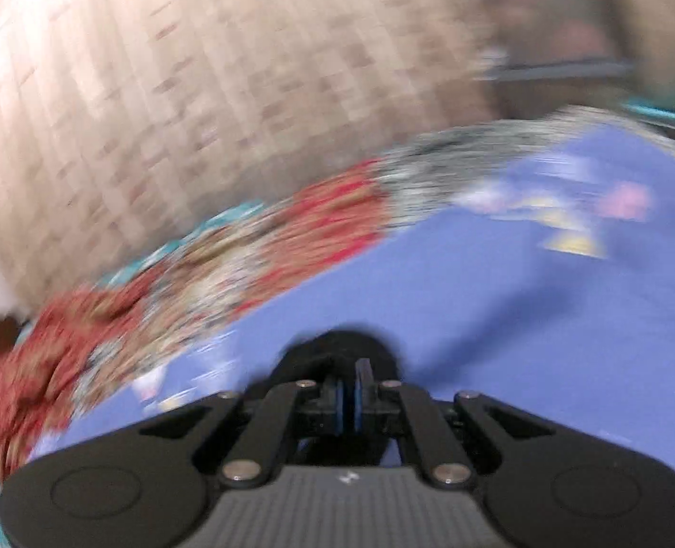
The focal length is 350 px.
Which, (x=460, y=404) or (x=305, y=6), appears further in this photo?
(x=305, y=6)

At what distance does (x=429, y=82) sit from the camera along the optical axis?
1.073 meters

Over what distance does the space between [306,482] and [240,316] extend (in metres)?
0.513

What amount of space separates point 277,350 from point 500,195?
0.400 m

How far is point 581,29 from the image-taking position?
1.552ft

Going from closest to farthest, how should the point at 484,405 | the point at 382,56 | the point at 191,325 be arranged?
the point at 484,405 < the point at 191,325 < the point at 382,56

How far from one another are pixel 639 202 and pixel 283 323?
0.556 metres

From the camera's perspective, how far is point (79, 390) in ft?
2.177

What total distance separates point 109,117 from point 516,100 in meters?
1.328

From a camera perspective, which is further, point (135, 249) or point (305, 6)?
point (135, 249)

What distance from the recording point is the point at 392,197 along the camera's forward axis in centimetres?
64.2

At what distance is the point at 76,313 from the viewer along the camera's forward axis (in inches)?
37.09

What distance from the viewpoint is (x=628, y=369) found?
255mm

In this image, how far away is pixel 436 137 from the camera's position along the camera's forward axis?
0.815 metres

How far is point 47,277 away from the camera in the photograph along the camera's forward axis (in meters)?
1.178

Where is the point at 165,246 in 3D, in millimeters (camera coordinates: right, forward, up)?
(-625, 1184, 102)

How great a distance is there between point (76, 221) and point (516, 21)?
1.625 metres

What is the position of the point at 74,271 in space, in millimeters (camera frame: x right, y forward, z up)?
(-1110, 1196, 17)

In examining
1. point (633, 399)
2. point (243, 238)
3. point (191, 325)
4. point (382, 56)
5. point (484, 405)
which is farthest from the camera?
point (382, 56)

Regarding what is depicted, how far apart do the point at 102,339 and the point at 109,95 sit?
851 mm

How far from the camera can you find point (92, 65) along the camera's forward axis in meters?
0.898

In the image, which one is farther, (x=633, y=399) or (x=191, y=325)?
(x=191, y=325)

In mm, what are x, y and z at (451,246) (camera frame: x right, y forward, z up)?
(159, 479, 40)
